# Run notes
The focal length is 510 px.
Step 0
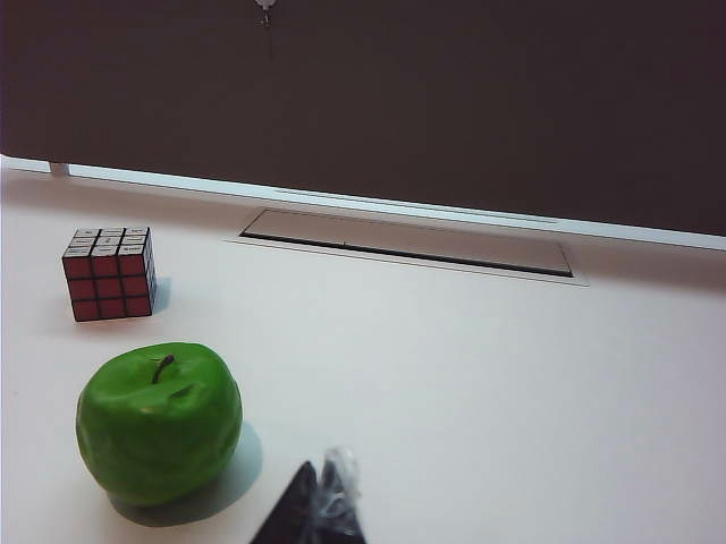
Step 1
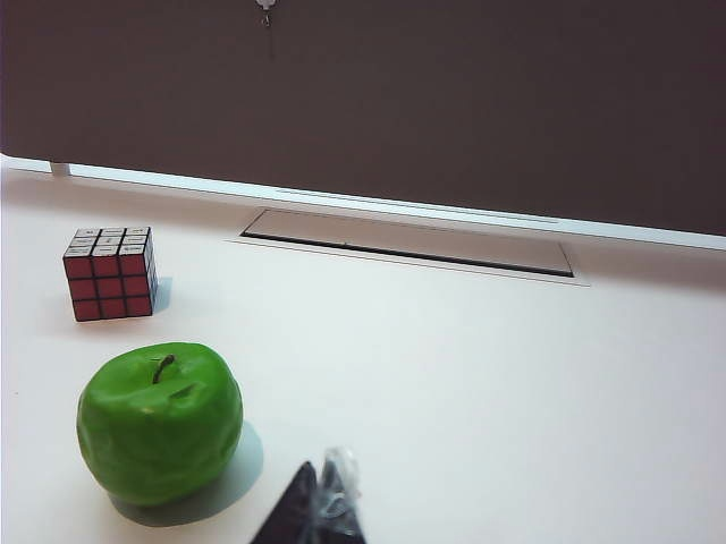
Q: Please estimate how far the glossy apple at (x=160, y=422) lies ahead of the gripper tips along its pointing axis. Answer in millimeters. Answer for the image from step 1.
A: Approx. 103 mm.
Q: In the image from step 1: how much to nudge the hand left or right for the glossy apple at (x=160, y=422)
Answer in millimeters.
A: Left 90 mm.
